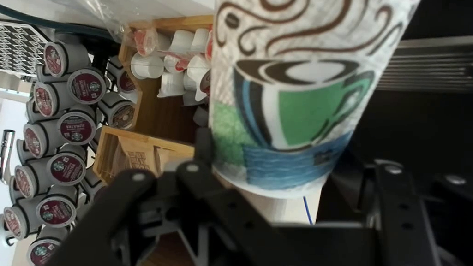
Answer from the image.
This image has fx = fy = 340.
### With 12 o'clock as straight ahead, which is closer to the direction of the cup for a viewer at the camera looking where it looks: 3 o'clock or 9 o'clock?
9 o'clock

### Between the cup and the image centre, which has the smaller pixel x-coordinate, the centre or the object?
the object

